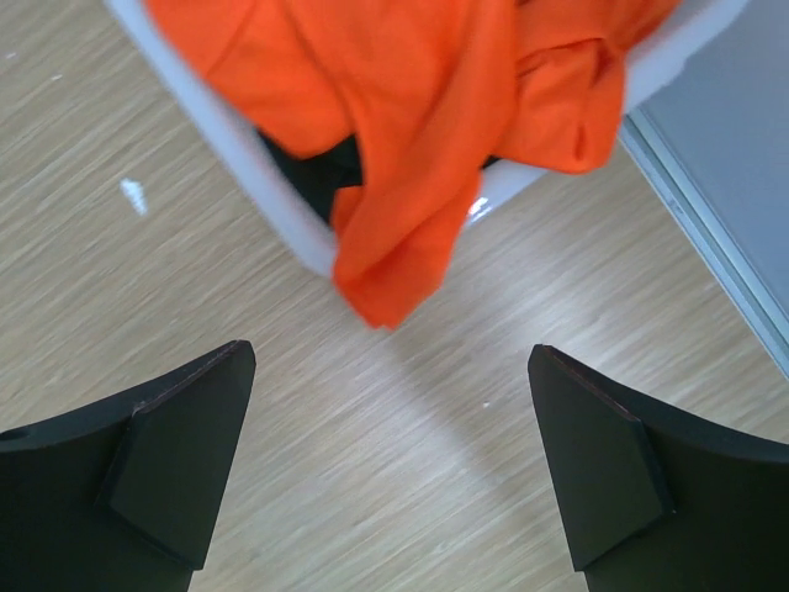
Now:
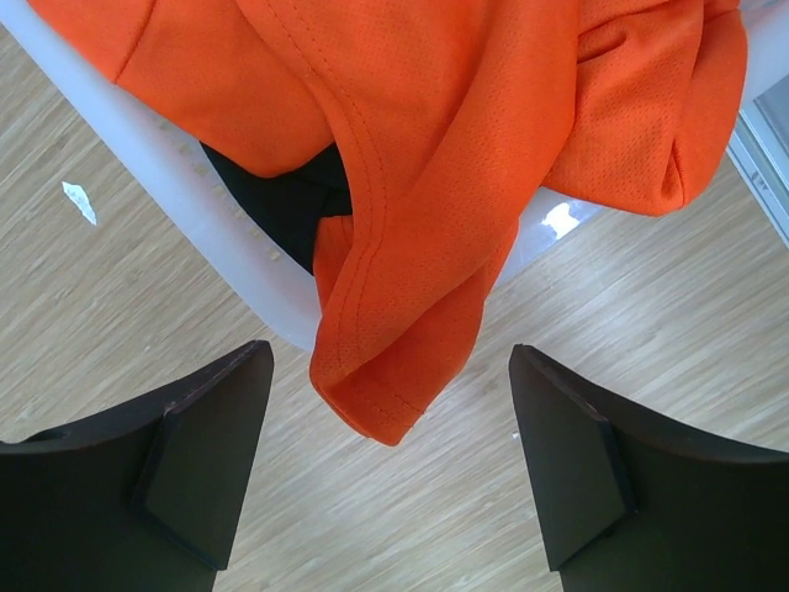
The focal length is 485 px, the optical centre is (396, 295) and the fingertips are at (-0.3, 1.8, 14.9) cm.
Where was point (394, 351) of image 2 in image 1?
[391, 259]
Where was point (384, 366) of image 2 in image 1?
[384, 270]
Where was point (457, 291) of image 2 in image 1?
[439, 213]
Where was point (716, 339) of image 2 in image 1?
[648, 322]
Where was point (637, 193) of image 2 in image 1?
[559, 157]
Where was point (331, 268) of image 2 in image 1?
[348, 220]
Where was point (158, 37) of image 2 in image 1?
[240, 52]
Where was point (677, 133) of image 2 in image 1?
[582, 120]
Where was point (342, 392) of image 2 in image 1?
[354, 287]
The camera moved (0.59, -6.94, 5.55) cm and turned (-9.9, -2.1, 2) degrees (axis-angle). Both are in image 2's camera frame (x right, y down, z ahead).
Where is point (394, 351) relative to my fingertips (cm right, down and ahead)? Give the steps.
Match in image 1: (391, 259)
Lens distortion: small
Without the rotation = (391, 259) rotated by (9.9, 2.1, -2) degrees = (406, 173)
Parallax in y = 173 − 351 = -178 px
Pixels from centre = 173 − 295 = -122 px
Depth = (focal length × move down − pixels from centre × move ahead) ÷ parallax = (485 × (-6.94) − (-122) × 5.55) ÷ (-178) = (-3365.9 − (-677.1)) ÷ (-178) = -2688.8 ÷ (-178) = 15.1 cm
Right of the camera = (x − centre x) × depth ÷ focal length = (394 − 396) × 15.1 ÷ 485 = -0.1 cm
Down from the camera = (y − centre y) × depth ÷ focal length = (351 − 295) × 15.1 ÷ 485 = 1.7 cm
From the fingertips = (right, down, depth) − fingertips = (-0.1, 1.7, 15.1) − (-0.3, 1.8, 14.9) = (0.2, -0.1, 0.2) cm
Between the fingers? yes
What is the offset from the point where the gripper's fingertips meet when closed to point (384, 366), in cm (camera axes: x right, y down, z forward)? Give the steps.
Match in image 1: (384, 270)
Lens distortion: small
Without the rotation = (384, 270) rotated by (9.9, 2.1, -2) degrees = (399, 185)
Parallax in y = 185 − 366 = -181 px
Pixels from centre = 185 − 295 = -110 px
Depth = (focal length × move down − pixels from centre × move ahead) ÷ parallax = (485 × (-6.94) − (-110) × 5.55) ÷ (-181) = (-3365.9 − (-610.5)) ÷ (-181) = -2755.4 ÷ (-181) = 15.2 cm
Right of the camera = (x − centre x) × depth ÷ focal length = (384 − 396) × 15.2 ÷ 485 = -0.4 cm
Down from the camera = (y − centre y) × depth ÷ focal length = (366 − 295) × 15.2 ÷ 485 = 2.2 cm
From the fingertips = (right, down, depth) − fingertips = (-0.4, 2.2, 15.2) − (-0.3, 1.8, 14.9) = (-0.1, 0.4, 0.3) cm
Between the fingers? yes
